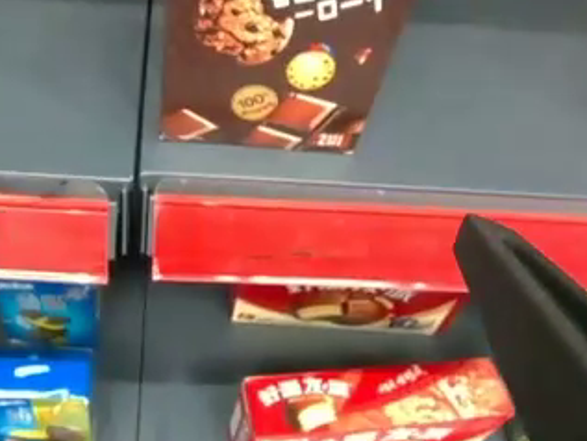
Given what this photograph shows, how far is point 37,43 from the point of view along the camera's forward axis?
308 mm

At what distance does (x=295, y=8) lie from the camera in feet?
0.766

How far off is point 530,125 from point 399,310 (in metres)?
0.369

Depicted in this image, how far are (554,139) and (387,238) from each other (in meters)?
0.108

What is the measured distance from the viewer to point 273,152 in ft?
0.942

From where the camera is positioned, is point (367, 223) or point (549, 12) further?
point (549, 12)

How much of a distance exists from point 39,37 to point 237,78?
13.2cm

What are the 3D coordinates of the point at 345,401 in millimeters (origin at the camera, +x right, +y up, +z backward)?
(43, -157, -533)

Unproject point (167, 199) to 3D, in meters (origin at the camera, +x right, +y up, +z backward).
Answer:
(-0.056, 0.009, -0.262)

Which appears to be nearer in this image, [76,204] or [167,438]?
[76,204]

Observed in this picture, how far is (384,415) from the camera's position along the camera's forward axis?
53.3cm

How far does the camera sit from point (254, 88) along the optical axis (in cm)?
26.0

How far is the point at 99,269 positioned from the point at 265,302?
39.5cm

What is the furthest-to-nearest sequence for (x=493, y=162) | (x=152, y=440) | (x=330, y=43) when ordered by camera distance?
(x=152, y=440) → (x=493, y=162) → (x=330, y=43)

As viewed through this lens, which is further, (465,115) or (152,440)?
(152,440)

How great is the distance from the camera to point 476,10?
0.400m

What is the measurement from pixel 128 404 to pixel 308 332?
0.211m

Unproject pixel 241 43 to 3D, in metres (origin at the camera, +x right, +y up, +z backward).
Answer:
(-0.021, 0.070, -0.243)

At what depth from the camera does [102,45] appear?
31.7 centimetres

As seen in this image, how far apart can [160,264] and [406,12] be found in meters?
0.143

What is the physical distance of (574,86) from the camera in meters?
0.367

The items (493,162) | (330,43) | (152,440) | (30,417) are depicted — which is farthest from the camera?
(152,440)

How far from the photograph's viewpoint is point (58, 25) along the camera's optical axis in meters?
0.322
